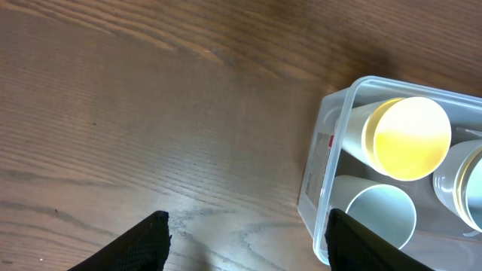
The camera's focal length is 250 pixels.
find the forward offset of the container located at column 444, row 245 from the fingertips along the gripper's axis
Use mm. 178 mm.
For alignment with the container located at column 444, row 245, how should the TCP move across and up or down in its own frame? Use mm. Right by 295 mm; down by 228 mm.
